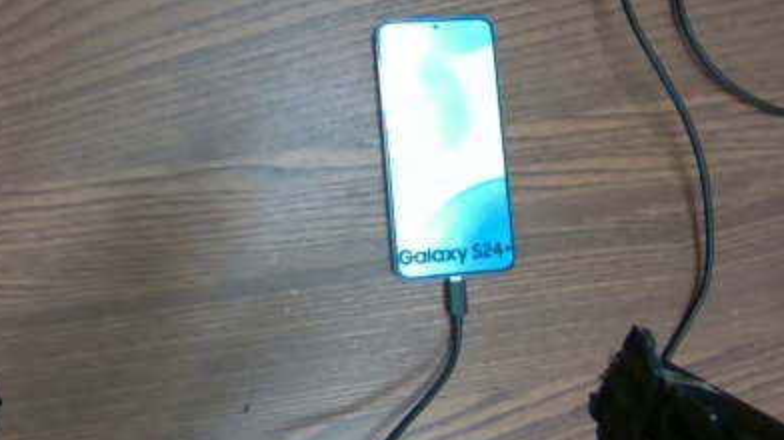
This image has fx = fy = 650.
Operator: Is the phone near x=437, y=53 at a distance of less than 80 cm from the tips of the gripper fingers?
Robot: Yes
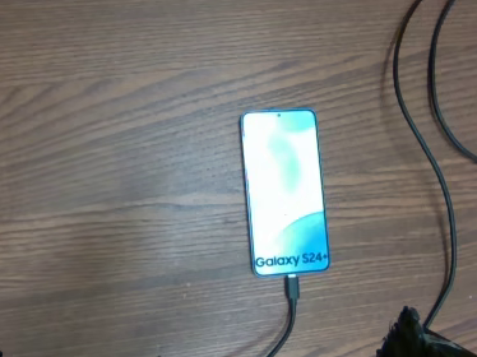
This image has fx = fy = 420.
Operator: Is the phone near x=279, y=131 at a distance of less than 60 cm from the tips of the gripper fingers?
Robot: Yes
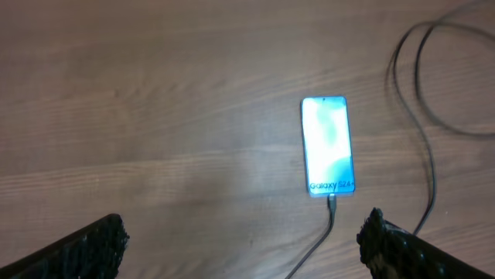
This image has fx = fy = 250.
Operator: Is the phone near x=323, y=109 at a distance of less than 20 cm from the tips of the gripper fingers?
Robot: No
